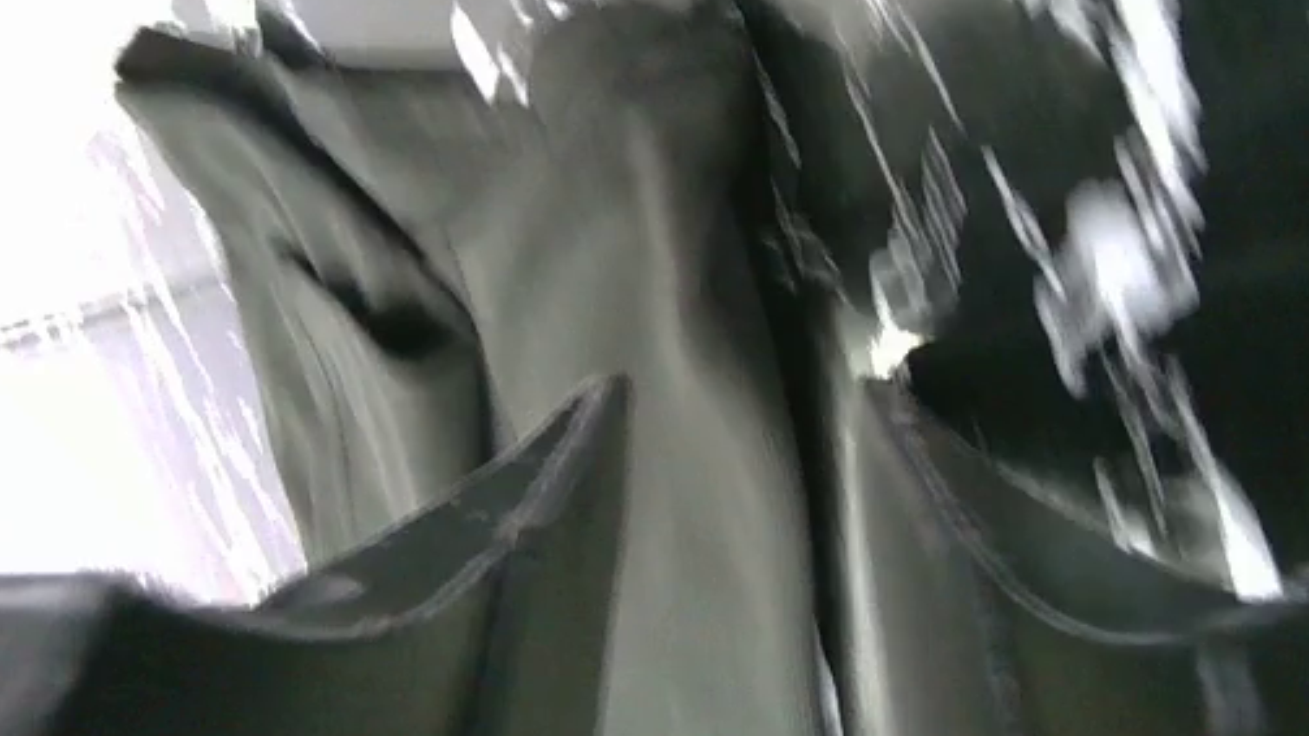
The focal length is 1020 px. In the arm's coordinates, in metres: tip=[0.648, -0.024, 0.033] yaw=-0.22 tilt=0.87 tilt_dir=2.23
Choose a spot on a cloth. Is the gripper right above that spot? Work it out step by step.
Cloth: pixel (690, 276)
Going straight down, the gripper lands at: (802, 360)
Gap right in the picture ~ -0.014 m
Gap up in the picture ~ 0.013 m
Picture right, in the arm's axes = (cos(yaw), sin(yaw)) = (cos(-0.22), sin(-0.22)) = (0.976, -0.218)
Picture up, in the arm's axes = (-sin(yaw), cos(yaw)) = (0.218, 0.976)
Move = gap right * picture right + gap up * picture up = -0.014 * (0.976, -0.218) + 0.013 * (0.218, 0.976) = (-0.011, 0.016) m
New position = tip + move = (0.648, -0.024) + (-0.011, 0.016) = (0.637, -0.008) m
Length of the move = sqrt((-0.011)**2 + 0.016**2) = 0.019 m
Lined up (within 0.02 m)? 0.019 < 0.02, so yes
